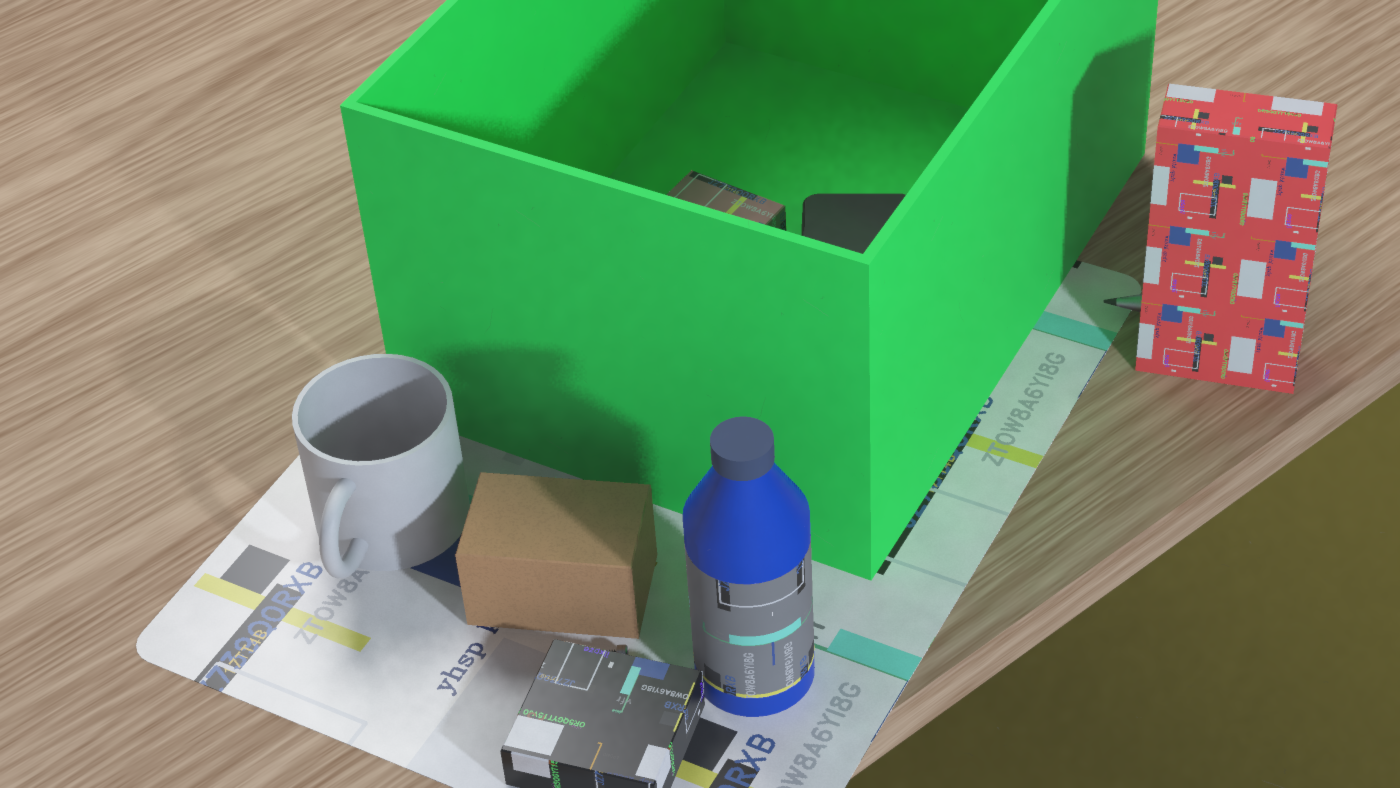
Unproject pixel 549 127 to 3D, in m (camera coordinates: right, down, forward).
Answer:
(-0.089, -0.158, 1.504)

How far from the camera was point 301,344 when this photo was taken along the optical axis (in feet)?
4.925

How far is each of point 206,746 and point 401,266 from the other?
0.274 m

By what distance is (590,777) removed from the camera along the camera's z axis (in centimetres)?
122.7

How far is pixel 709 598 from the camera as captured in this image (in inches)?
48.28

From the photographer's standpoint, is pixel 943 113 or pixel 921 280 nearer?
pixel 921 280

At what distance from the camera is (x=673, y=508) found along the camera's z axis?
138.4 cm

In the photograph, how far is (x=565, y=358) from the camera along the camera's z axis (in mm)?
1345

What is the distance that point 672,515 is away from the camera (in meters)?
1.383

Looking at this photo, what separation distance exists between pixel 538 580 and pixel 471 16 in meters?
0.316

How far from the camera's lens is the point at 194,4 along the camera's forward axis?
1765 mm

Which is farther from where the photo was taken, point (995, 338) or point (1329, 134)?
point (995, 338)

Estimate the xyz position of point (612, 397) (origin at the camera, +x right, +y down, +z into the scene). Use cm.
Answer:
(-4.7, 0.2, 134.7)

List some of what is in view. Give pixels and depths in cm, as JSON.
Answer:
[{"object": "box", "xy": [1232, 235], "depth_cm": 136.2}]

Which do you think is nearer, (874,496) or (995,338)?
(874,496)

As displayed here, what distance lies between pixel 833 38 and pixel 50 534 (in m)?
0.595

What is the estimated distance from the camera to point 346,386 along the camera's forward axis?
54.15 inches

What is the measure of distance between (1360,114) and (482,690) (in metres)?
0.696
